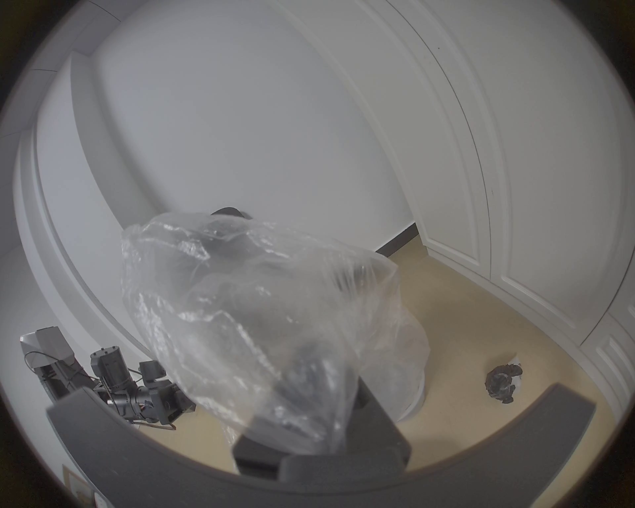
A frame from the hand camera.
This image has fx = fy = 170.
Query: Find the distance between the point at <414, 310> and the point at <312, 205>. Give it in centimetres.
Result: around 68.9cm
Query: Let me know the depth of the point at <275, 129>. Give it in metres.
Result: around 0.684m
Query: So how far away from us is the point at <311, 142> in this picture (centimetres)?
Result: around 73.4cm
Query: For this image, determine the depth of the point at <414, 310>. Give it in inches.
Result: around 26.2in
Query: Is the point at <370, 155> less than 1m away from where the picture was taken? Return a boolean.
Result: true
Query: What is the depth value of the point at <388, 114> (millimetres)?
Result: around 437mm
